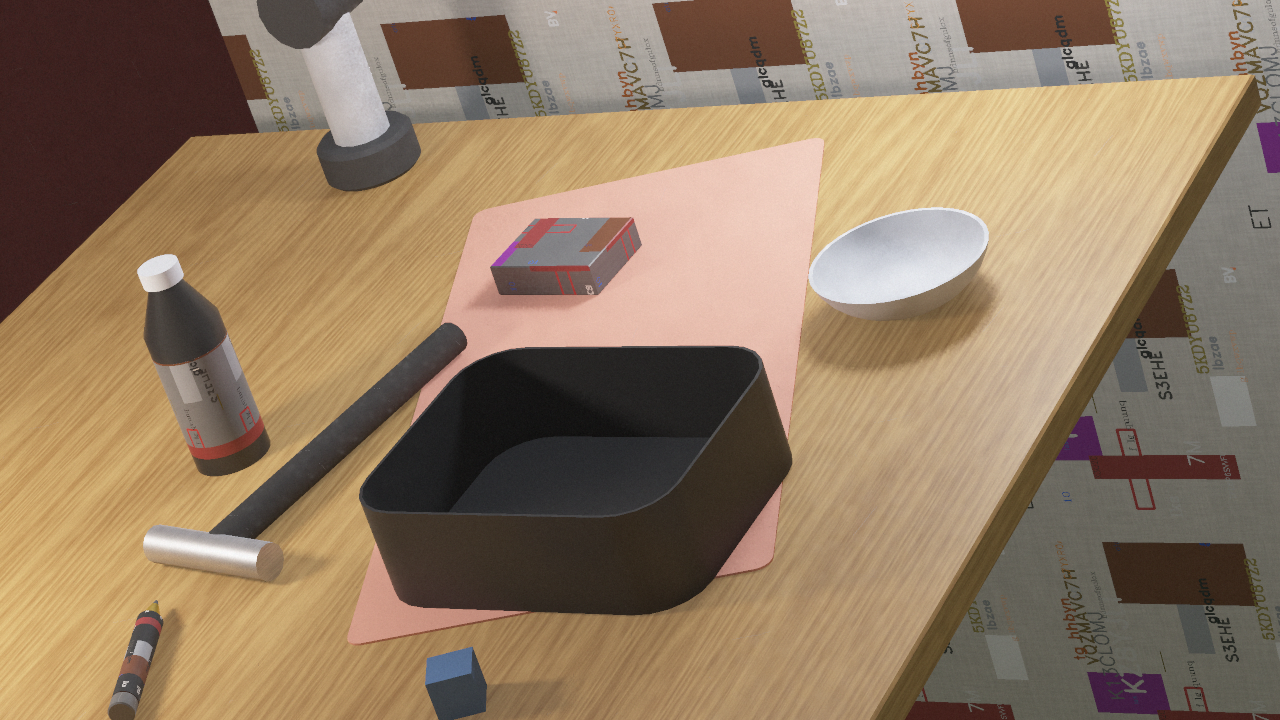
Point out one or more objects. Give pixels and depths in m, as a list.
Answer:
- bottle [200, 372]: 2.505 m
- marker [136, 664]: 2.316 m

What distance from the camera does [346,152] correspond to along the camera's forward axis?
289.6 cm

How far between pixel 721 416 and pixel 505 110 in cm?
78.4

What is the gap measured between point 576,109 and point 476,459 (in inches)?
27.18

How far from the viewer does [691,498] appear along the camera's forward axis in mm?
2206

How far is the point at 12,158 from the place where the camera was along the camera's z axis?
16.659 ft

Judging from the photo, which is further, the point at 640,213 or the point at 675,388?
the point at 640,213

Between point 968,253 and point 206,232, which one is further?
point 206,232

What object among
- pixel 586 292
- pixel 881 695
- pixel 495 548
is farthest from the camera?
pixel 586 292

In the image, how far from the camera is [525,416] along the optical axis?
2.440 metres

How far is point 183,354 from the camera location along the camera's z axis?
2.497 m

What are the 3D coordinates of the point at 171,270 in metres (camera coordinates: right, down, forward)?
(-0.331, -0.063, 2.485)

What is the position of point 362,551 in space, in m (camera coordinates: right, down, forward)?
(-0.189, 0.130, 2.393)

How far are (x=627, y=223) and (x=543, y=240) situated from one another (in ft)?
0.218

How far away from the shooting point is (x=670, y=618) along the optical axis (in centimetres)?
220.8

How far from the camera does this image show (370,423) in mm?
2516

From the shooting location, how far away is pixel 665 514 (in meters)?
2.189

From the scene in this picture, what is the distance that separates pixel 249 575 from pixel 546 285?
37.6cm
